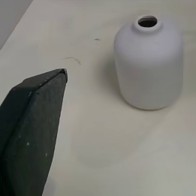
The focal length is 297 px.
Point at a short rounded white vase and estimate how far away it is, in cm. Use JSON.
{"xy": [148, 62], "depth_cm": 25.6}
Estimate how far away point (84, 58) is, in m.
0.36
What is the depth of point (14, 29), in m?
0.41
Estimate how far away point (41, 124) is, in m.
0.08
